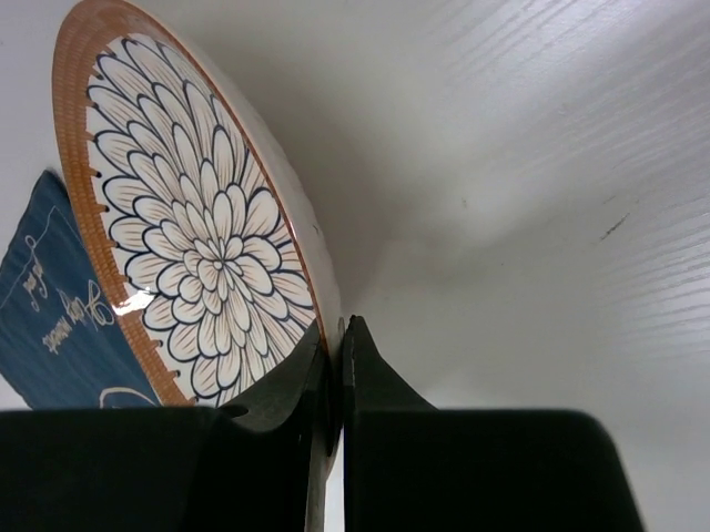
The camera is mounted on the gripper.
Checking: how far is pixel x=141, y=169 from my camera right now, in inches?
8.2 in.

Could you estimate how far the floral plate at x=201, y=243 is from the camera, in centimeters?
21.1 cm.

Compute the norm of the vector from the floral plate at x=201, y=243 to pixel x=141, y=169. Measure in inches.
1.8 in.

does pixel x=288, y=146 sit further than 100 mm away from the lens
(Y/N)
Y.

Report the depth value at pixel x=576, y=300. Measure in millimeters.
150 mm.

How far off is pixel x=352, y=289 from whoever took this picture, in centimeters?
19.7 cm.

